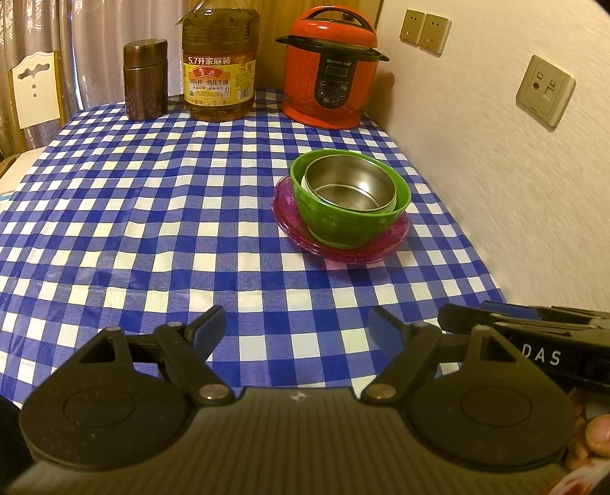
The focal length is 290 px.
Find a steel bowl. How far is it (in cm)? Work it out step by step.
Position in the image: (350, 182)
Edge pixels: (304, 181), (394, 185)
Size in pixels = √((394 − 304)² + (185 − 181)²) = 90 px
Real size ≈ 11.2 cm
Distance from the camera = focal length × real size ÷ size in pixels = 290 × 11.2 ÷ 90 = 36.1 cm
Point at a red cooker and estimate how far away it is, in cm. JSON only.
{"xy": [333, 59], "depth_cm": 48.0}
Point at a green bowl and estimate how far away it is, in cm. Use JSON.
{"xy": [337, 227], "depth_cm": 30.2}
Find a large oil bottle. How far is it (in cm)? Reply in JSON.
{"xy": [219, 31], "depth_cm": 42.6}
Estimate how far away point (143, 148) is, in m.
0.483
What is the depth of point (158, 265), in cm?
31.6
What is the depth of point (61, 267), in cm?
28.0
